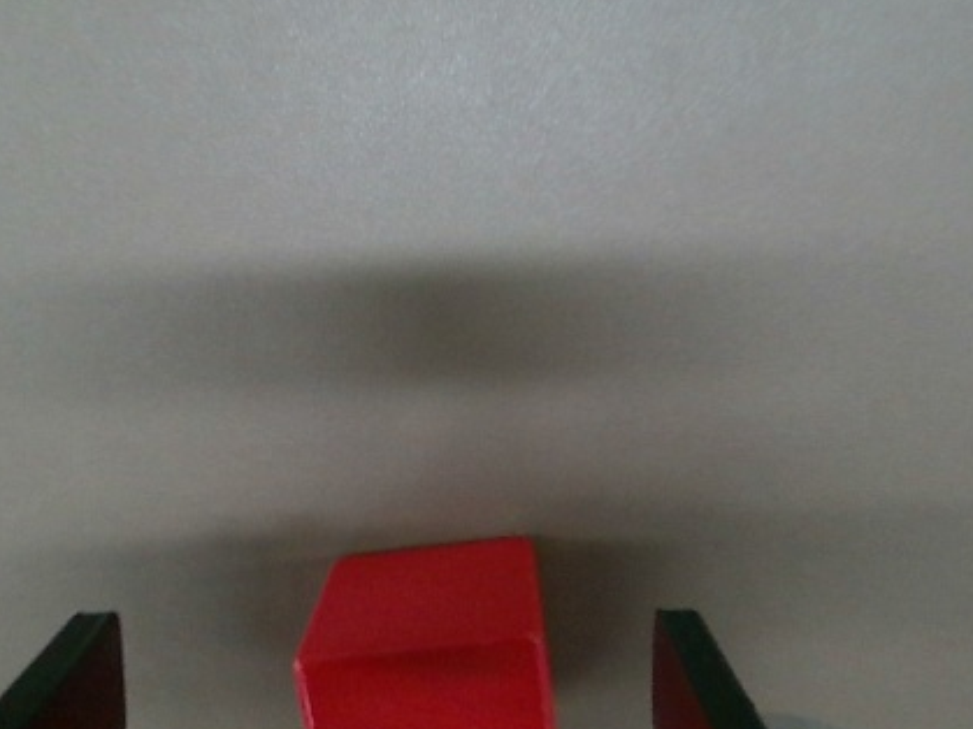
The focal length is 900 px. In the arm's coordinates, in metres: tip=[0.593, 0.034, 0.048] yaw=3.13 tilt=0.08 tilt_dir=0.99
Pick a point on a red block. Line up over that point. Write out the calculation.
Red block: at (421, 669)
Where the gripper would land: (414, 506)
Gap right in the image ≈ 0.005 m
Gap up in the image ≈ -0.014 m
Image right, in the arm's axes = (cos(yaw), sin(yaw)) = (cos(3.13), sin(3.13)) = (-1.000, 0.012)
Image up, in the arm's axes = (-sin(yaw), cos(yaw)) = (-0.012, -1.000)
Move = gap right · image right + gap up · image up = 0.005 · (-1.000, 0.012) + (-0.014) · (-0.012, -1.000) = (-0.005, 0.014) m
Target = tip + move = (0.593, 0.034) + (-0.005, 0.014) = (0.588, 0.048) m
Distance to move = √((-0.005)² + 0.014²) = 0.015 m
Lined up to begin with (within 0.02 m)? 0.015 < 0.02, so yes
